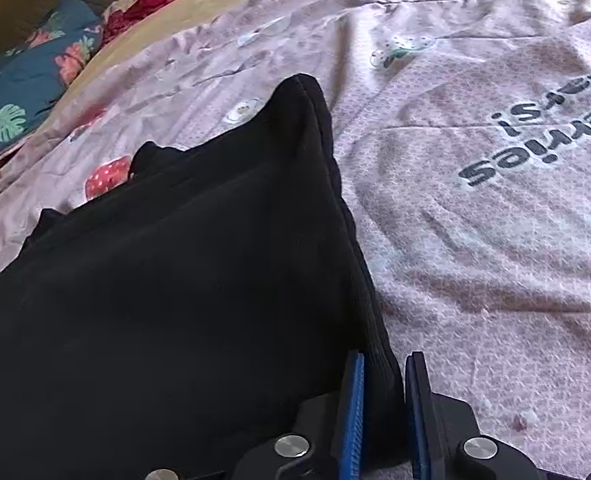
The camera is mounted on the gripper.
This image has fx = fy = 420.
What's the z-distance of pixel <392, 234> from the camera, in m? approximately 0.176 meters
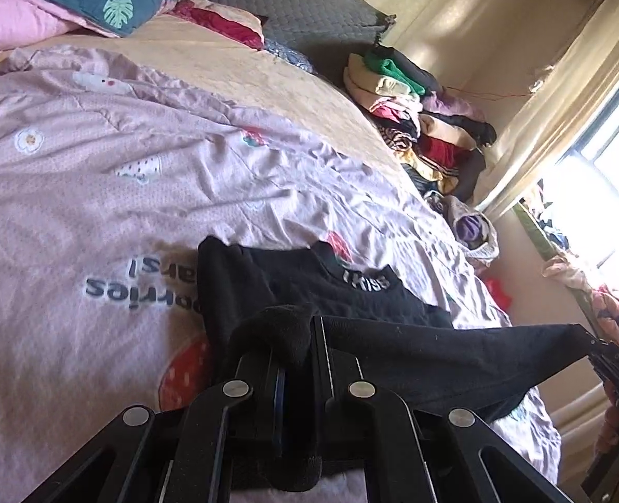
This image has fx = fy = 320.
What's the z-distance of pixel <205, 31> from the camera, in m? approximately 1.091 meters
